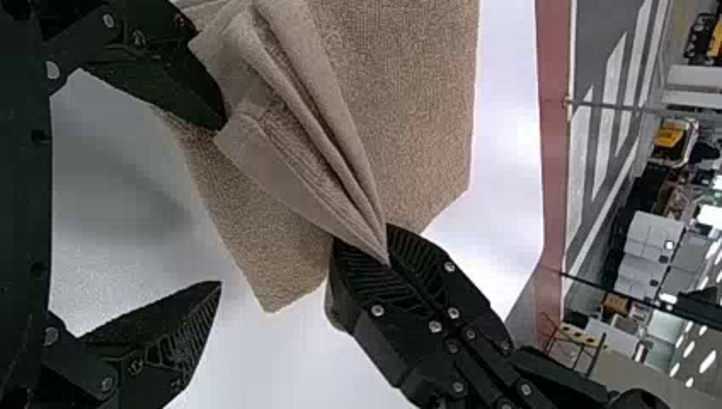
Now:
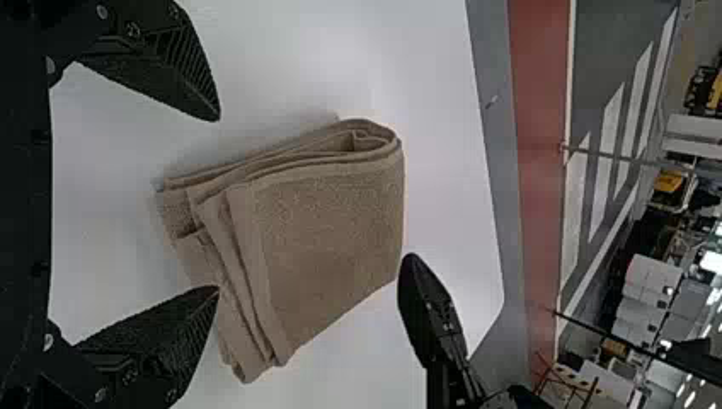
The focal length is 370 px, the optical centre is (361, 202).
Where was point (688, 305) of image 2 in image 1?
[689, 258]
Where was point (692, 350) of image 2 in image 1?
[698, 300]
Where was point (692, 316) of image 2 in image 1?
[693, 268]
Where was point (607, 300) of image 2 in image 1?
[609, 259]
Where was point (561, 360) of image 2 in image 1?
[566, 319]
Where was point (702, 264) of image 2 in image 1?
[699, 219]
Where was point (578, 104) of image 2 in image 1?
[581, 56]
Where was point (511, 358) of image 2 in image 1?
[520, 320]
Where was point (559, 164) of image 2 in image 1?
[563, 121]
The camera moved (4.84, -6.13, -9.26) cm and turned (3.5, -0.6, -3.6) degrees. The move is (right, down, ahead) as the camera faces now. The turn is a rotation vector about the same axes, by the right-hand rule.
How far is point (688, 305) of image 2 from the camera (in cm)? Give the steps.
Same point in image 1: (689, 258)
Lens distortion: small
With the camera's turn undone = (689, 258) rotated by (-3.5, 0.6, 3.6) degrees = (695, 303)
Parallax in x = 695 - 688 = 7 px, too small to triangulate
Depth ≈ 741.1 cm
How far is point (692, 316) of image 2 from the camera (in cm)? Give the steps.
Same point in image 1: (693, 268)
Lens distortion: small
With the camera's turn undone = (693, 268) rotated by (-3.5, 0.6, 3.6) degrees = (699, 314)
Parallax in x = 699 - 692 = 7 px, too small to triangulate
Depth ≈ 740.0 cm
